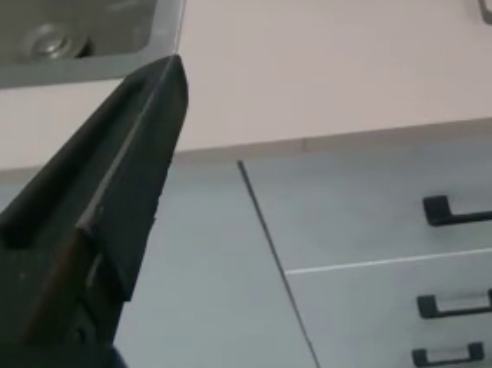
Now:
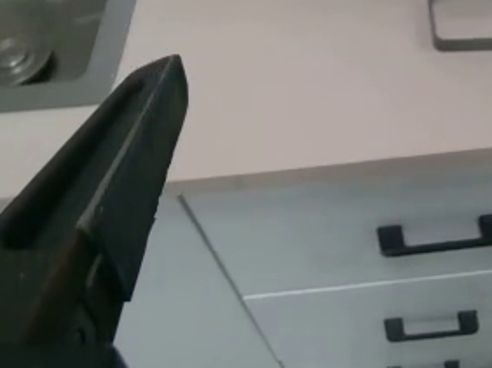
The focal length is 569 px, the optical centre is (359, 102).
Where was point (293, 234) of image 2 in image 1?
[343, 204]
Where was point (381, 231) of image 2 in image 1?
[426, 201]
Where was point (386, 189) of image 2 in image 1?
[437, 157]
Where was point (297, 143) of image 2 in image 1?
[359, 109]
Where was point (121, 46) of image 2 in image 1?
[179, 18]
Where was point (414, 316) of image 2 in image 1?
[447, 293]
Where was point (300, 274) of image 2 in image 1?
[343, 248]
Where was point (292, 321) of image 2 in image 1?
[328, 298]
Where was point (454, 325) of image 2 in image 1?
[485, 301]
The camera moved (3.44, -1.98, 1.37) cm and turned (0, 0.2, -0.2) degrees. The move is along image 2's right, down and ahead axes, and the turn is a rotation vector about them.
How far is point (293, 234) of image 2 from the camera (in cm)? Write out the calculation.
Match in image 1: (343, 204)
Lens distortion: small
With the camera's turn undone = (343, 204) rotated by (0, -0.2, 0.2) degrees = (341, 204)
Parallax in x = 341 − 293 = 48 px
Pixels from centre = 341 − 359 = -18 px
Depth = (focal length × move right − pixels from centre × move ahead) / parallax = (569 × 3.44 − (-18) × 1.37) / 48 = (1957.36 − (-24.66)) / 48 = 1982.02 / 48 = 41.3 cm
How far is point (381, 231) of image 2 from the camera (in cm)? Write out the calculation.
Match in image 1: (426, 201)
Lens distortion: small
With the camera's turn undone = (426, 201) rotated by (0, -0.2, 0.2) degrees = (424, 201)
Parallax in x = 424 − 381 = 43 px
Pixels from centre = 424 − 359 = 65 px
Depth = (focal length × move right − pixels from centre × move ahead) / parallax = (569 × 3.44 − 65 × 1.37) / 43 = (1957.36 − 89.05) / 43 = 1868.31 / 43 = 43.4 cm
